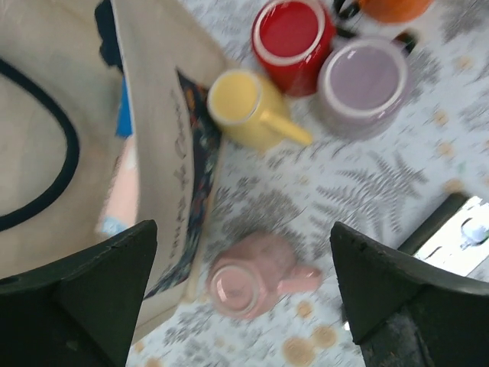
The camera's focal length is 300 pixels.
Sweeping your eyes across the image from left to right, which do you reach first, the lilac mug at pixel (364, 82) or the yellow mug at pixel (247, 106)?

The yellow mug

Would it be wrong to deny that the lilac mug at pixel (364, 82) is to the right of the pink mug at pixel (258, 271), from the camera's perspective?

Yes

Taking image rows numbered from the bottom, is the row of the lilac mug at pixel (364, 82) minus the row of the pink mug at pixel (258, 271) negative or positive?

Positive

